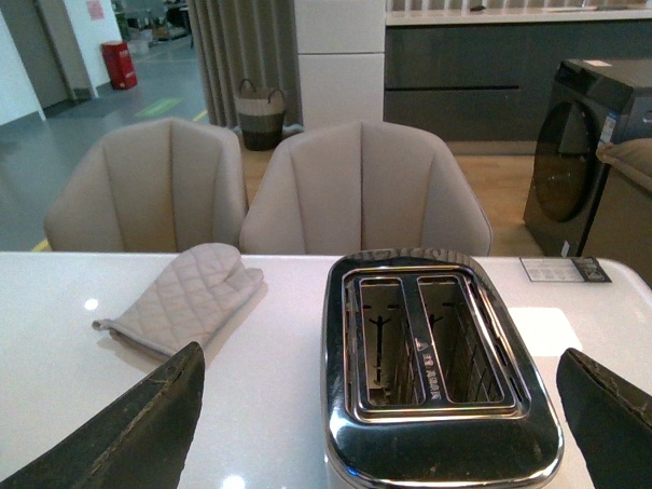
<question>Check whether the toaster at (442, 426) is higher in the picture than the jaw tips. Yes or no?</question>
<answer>No</answer>
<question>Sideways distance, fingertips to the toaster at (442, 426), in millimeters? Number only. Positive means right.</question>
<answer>52</answer>
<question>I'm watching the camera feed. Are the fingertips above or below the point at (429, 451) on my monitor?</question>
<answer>Above</answer>
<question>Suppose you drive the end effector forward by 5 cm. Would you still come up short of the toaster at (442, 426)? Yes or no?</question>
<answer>Yes</answer>
